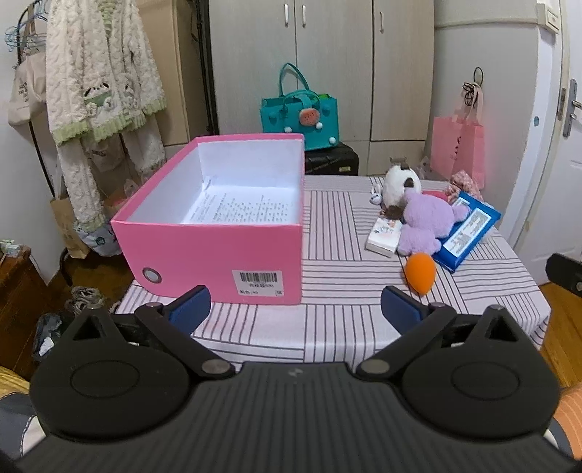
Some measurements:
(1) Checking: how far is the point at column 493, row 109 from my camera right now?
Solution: The camera sees the point at column 493, row 109 at a depth of 75.8cm.
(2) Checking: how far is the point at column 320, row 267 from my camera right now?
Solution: The camera sees the point at column 320, row 267 at a depth of 34.6cm.
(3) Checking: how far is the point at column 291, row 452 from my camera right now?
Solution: The camera sees the point at column 291, row 452 at a depth of 3.5cm.
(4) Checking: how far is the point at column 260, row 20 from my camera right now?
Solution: The camera sees the point at column 260, row 20 at a depth of 86.6cm.
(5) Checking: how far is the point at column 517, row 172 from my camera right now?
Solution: The camera sees the point at column 517, row 172 at a depth of 69.6cm.
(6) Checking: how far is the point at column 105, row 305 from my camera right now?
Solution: The camera sees the point at column 105, row 305 at a depth of 100.9cm.
